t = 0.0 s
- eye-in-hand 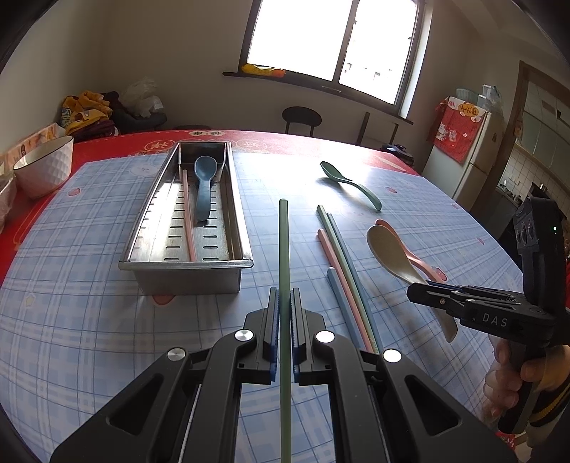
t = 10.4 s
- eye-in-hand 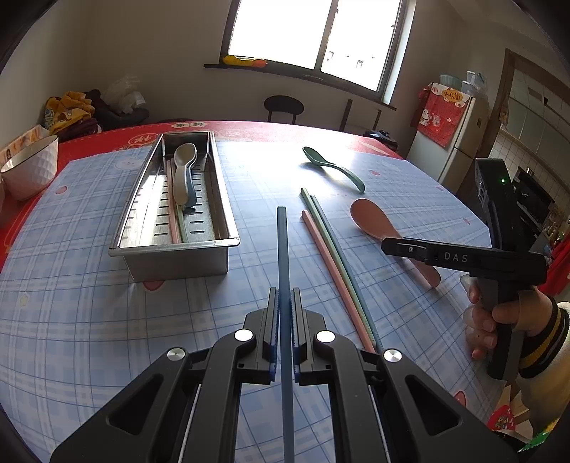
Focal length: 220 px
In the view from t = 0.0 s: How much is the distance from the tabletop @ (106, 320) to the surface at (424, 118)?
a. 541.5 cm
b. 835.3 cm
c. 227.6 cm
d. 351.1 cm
c
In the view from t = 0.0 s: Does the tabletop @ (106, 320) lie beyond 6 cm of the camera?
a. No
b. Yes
b
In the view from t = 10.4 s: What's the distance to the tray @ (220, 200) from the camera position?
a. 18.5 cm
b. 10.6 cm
a
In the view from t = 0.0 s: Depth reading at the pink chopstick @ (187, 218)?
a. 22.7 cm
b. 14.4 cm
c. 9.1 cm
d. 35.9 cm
a
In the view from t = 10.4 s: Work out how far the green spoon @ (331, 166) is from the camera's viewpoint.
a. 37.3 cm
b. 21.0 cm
a
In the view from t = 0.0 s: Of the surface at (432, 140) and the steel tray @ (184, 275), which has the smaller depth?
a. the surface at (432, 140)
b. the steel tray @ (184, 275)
b
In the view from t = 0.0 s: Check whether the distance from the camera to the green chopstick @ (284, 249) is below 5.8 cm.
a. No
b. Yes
a
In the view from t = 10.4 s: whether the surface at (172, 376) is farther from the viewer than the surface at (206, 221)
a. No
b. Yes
a
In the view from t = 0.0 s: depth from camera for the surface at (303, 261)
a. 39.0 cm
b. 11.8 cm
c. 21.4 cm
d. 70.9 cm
c
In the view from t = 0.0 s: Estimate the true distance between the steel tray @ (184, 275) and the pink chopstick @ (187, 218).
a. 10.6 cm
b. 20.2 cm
a
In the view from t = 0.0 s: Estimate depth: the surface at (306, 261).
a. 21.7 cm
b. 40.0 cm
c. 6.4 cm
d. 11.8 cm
a
